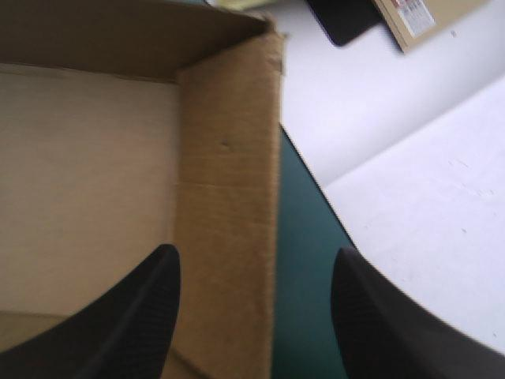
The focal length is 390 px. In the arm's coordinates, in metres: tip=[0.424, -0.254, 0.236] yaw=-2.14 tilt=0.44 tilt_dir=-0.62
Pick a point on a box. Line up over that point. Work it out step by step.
Box: pixel (139, 106)
Where the gripper would land: (249, 246)
Gap right in the image ≈ -0.080 m
Gap up in the image ≈ 0.090 m
Image right, in the arm's axes = (cos(yaw), sin(yaw)) = (cos(-2.14), sin(-2.14)) = (-0.539, -0.842)
Image up, in the arm's axes = (-sin(yaw), cos(yaw)) = (0.842, -0.539)
Move = gap right × image right + gap up × image up = -0.080 × (-0.539, -0.842) + 0.090 × (0.842, -0.539) = (0.119, 0.019) m
Target = tip + move = (0.424, -0.254) + (0.119, 0.019) = (0.543, -0.235) m
Distance to move = √(0.119² + 0.019²) = 0.121 m
Lined up before moving (within 0.02 m)? 0.121 ≥ 0.02, so no
